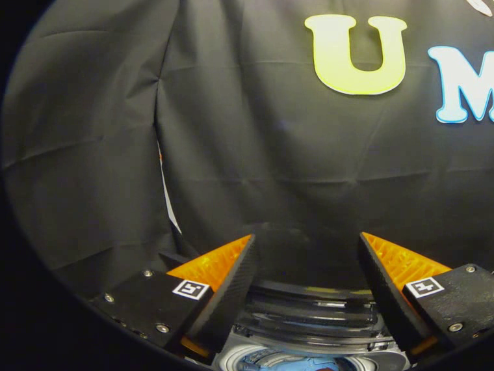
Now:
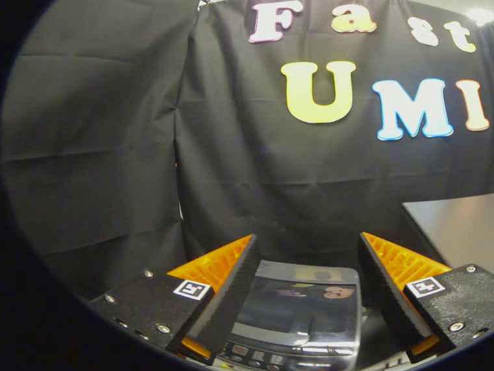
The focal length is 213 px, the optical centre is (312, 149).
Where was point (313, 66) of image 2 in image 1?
[350, 20]
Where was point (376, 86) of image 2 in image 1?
[432, 51]
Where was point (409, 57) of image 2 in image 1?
[466, 24]
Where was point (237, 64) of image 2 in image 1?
[243, 19]
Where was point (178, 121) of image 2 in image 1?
[161, 96]
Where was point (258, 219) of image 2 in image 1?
[273, 227]
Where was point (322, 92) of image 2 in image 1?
[363, 54]
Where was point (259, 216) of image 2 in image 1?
[275, 223]
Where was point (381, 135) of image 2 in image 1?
[440, 116]
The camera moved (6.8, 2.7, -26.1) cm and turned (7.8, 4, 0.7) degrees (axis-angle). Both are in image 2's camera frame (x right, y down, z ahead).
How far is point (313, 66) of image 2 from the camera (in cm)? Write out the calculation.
Same point in image 1: (350, 20)
Lens distortion: too large to triangulate
Depth by eye ≈ 88.6 cm
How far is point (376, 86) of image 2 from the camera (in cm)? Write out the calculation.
Same point in image 1: (432, 51)
Lens distortion: too large to triangulate
Depth by eye ≈ 88.0 cm
